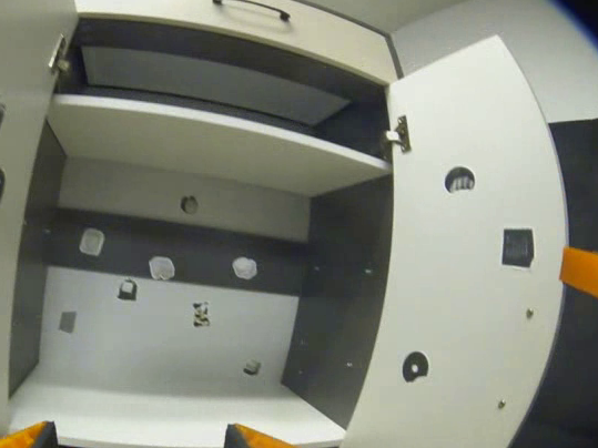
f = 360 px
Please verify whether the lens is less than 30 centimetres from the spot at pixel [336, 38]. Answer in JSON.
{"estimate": false}

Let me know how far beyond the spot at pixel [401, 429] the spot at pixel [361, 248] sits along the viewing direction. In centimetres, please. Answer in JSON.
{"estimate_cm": 22.2}

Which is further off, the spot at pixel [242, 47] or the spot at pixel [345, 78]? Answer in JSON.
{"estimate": "spot at pixel [345, 78]"}

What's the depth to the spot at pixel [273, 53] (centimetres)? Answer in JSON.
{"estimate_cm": 48.5}

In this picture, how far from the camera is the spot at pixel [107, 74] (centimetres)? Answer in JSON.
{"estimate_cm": 53.4}

